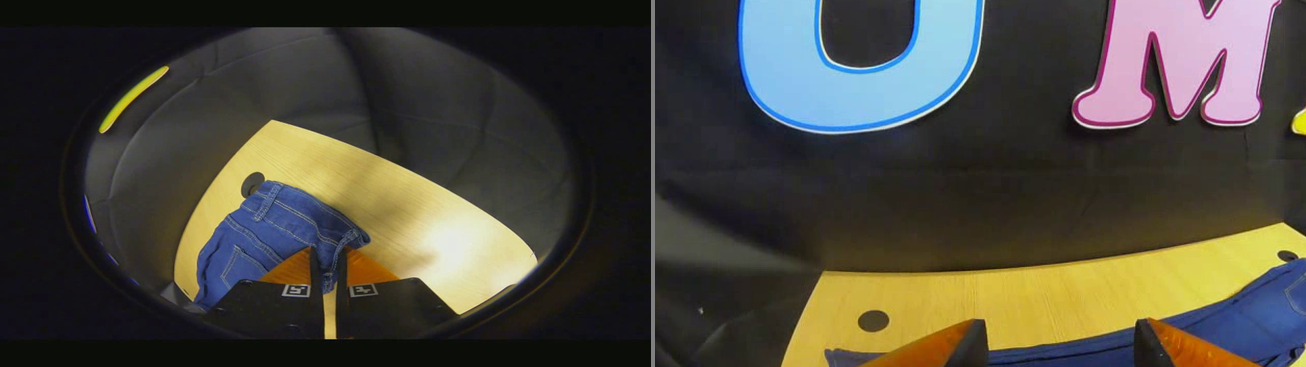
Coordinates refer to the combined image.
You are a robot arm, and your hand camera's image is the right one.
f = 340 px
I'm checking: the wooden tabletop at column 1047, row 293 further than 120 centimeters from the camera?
Nope

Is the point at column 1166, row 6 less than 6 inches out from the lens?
Nope

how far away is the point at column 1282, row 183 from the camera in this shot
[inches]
18.2

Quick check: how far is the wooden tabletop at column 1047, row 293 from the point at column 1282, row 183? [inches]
21.4

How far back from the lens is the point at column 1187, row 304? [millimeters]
431

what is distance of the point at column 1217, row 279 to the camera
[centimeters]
46.9

